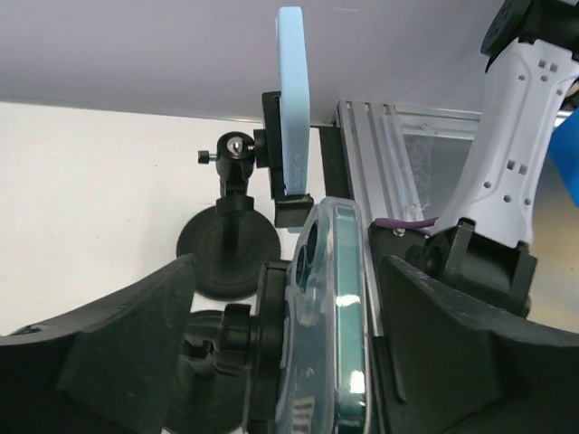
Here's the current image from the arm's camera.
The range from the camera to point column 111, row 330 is 8.2cm.
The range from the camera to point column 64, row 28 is 40.1cm.
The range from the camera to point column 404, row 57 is 47.7cm.
